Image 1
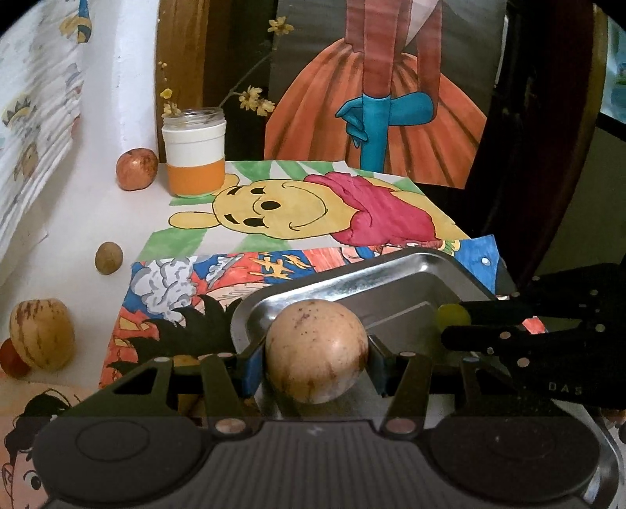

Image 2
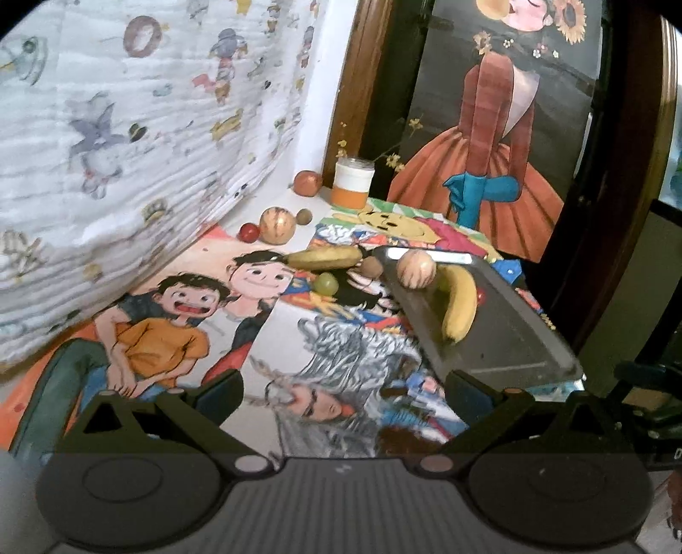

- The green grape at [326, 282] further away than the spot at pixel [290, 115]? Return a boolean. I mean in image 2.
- false
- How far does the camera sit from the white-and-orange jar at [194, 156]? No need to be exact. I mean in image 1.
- 312 millimeters.
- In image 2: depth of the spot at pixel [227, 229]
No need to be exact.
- 453 millimeters, roughly.
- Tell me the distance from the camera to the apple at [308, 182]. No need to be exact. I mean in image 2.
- That's 669 millimeters.
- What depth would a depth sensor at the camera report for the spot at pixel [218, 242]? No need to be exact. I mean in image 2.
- Estimated at 393 millimeters.
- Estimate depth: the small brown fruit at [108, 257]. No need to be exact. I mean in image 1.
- The camera is 213 millimeters from the small brown fruit at [108, 257].
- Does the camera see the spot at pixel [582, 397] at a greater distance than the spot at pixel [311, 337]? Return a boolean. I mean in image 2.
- false
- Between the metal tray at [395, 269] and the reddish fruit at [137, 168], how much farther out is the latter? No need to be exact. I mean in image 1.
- Looks like 82 millimeters.
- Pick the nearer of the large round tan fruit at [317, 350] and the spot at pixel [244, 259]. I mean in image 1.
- It looks like the large round tan fruit at [317, 350] is nearer.
